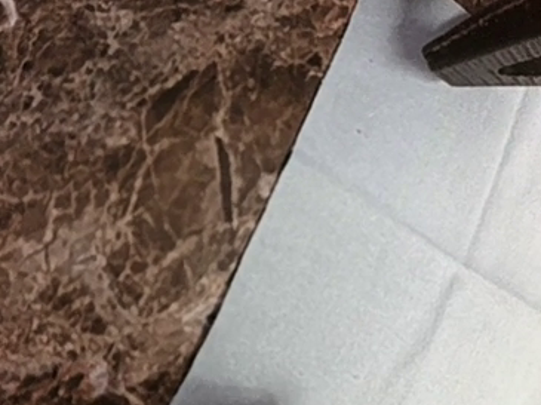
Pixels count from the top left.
What distance is the point at (507, 254) from the camera at? -> 13 cm
What distance is the point at (37, 132) from the camera at? -> 9 cm
What distance is the point at (437, 282) from the camera at? -> 12 cm
What distance is the point at (409, 279) from the camera at? -> 12 cm
What distance is the point at (329, 261) from the camera at? -> 11 cm
